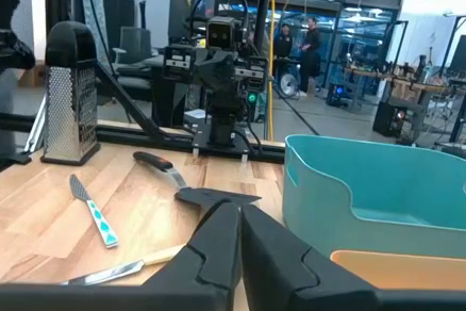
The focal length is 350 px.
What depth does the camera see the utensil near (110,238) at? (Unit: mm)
Close to 410 mm.
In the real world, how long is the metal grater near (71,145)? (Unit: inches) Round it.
Approximately 10 in.
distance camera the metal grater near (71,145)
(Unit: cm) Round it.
Around 62 cm.
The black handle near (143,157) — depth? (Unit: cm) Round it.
The black handle near (143,157) sits about 66 cm away.
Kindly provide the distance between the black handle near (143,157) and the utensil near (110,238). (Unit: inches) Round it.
Somewhere around 10 in.
